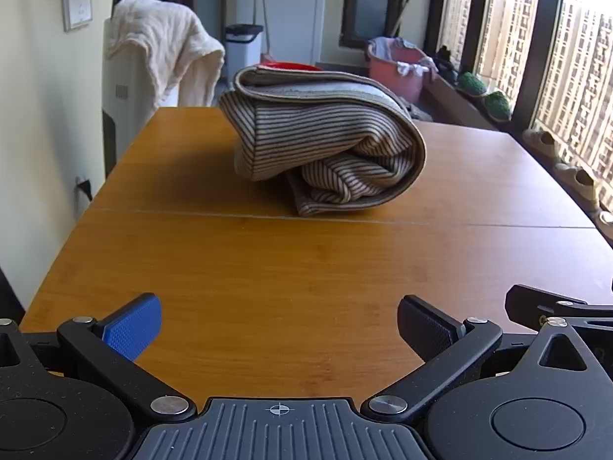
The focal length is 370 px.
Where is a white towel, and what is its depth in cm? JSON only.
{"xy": [163, 44], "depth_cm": 51.1}
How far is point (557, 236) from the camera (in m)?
0.329
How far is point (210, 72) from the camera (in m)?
0.645
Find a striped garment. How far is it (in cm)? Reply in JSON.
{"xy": [326, 143], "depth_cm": 29.5}
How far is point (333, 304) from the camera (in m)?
0.255
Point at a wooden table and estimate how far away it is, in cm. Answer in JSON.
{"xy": [277, 267], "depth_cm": 28.2}
